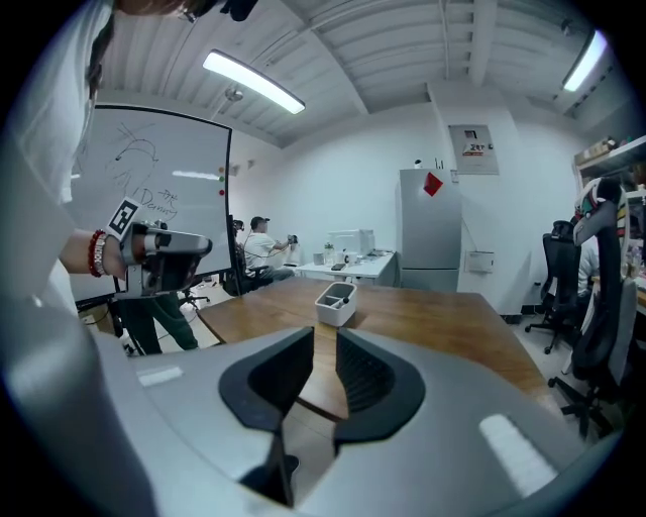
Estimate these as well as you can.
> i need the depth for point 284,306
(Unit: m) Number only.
0.6
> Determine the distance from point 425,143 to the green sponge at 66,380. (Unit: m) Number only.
green sponge not visible
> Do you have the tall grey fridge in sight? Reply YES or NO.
YES
